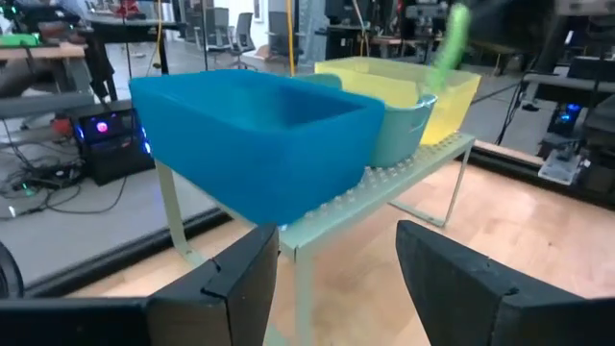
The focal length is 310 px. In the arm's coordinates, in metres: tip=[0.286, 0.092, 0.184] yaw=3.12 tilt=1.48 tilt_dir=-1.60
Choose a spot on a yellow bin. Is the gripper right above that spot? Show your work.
Yellow bin: pixel (381, 78)
Spot straight below the gripper: below the picture
Gap right in the picture ≈ 0.068 m
Gap up in the picture ≈ 0.272 m
Picture right, in the arm's axes = (cos(yaw), sin(yaw)) = (cos(3.12), sin(3.12)) = (-1.000, 0.022)
Picture up, in the arm's axes = (-sin(yaw), cos(yaw)) = (-0.022, -1.000)
Move = gap right × picture right + gap up × picture up = 0.068 × (-1.000, 0.022) + 0.272 × (-0.022, -1.000) = (-0.074, -0.271) m
Goal = tip + move = (0.286, 0.092) + (-0.074, -0.271) = (0.212, -0.179) m
Length of the move = √((-0.074)² + (-0.271)²) = 0.281 m
Lined up (within 0.02 m)? 0.281 ≥ 0.02, so no
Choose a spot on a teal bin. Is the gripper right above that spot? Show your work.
Teal bin: pixel (405, 123)
Spot straight below the gripper: below the picture
Gap right in the picture ≈ 0.072 m
Gap up in the picture ≈ 0.170 m
Picture right, in the arm's axes = (cos(yaw), sin(yaw)) = (cos(3.12), sin(3.12)) = (-1.000, 0.022)
Picture up, in the arm's axes = (-sin(yaw), cos(yaw)) = (-0.022, -1.000)
Move = gap right × picture right + gap up × picture up = 0.072 × (-1.000, 0.022) + 0.170 × (-0.022, -1.000) = (-0.076, -0.168) m
Goal = tip + move = (0.286, 0.092) + (-0.076, -0.168) = (0.210, -0.076) m
Length of the move = √((-0.076)² + (-0.168)²) = 0.184 m
Lined up (within 0.02 m)? 0.184 ≥ 0.02, so no
